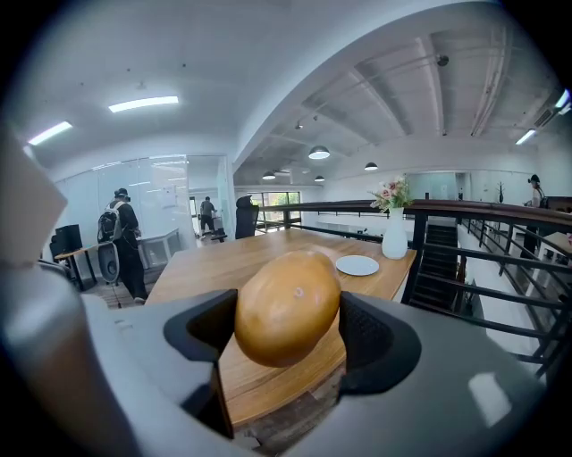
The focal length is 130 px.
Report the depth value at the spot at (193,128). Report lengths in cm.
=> about 239.4 cm
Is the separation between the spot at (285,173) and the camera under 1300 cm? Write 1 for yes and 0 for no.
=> 1
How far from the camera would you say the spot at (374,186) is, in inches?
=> about 195.1 in
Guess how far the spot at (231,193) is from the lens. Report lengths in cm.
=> about 315.1 cm
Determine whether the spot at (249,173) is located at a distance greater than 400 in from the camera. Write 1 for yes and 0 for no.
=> 0
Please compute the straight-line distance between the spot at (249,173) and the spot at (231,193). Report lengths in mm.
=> about 3060 mm
